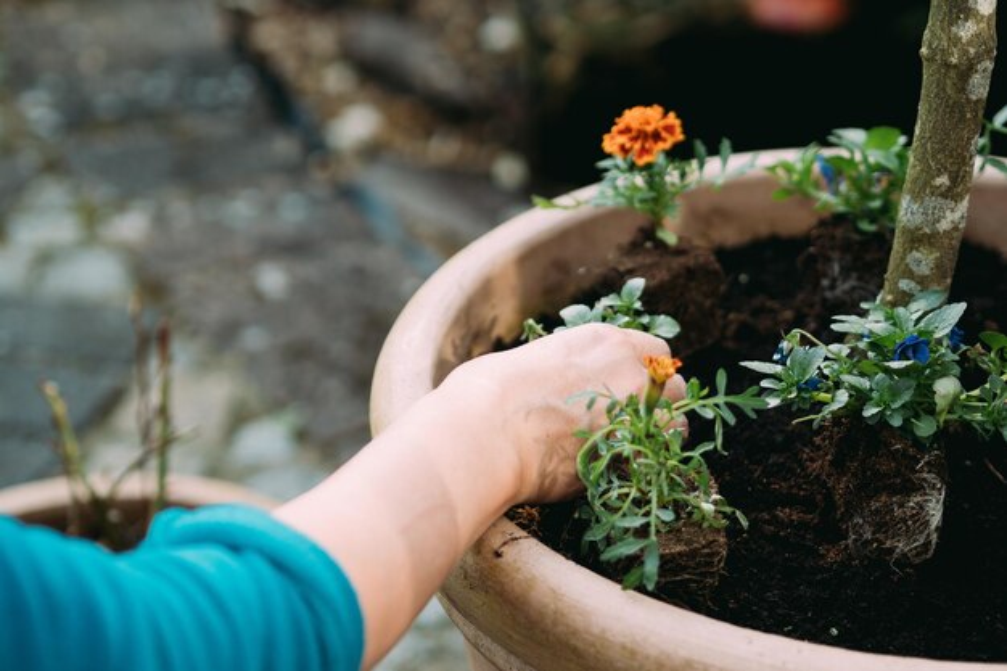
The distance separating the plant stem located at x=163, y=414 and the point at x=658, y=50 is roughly 1.05 meters.
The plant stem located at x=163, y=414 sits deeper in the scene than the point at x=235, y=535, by 0.59 meters.
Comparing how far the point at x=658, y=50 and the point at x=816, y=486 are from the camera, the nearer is the point at x=816, y=486.
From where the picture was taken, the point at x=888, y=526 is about 1.28 meters away.
